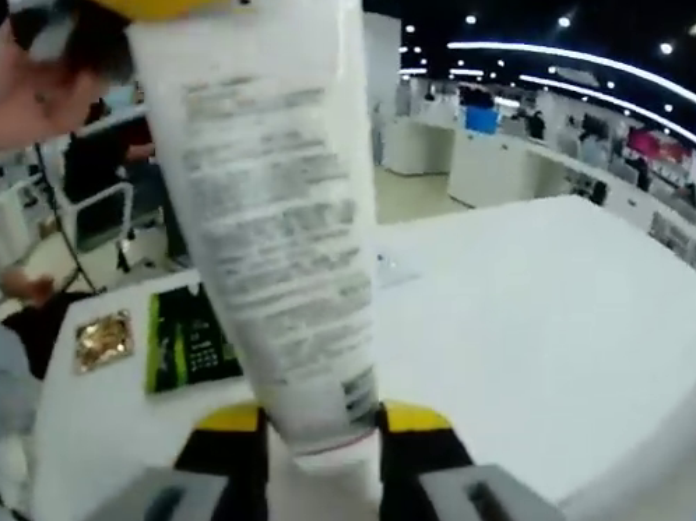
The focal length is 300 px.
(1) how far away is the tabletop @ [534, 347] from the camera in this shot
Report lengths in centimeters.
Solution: 19.2
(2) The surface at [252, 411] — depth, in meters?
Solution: 0.090
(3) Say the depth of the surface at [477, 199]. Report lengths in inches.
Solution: 98.8
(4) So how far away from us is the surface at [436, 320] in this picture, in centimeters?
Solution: 22.2
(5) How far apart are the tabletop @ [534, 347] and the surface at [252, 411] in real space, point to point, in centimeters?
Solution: 21.1
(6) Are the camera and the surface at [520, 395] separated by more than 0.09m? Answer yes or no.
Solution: yes
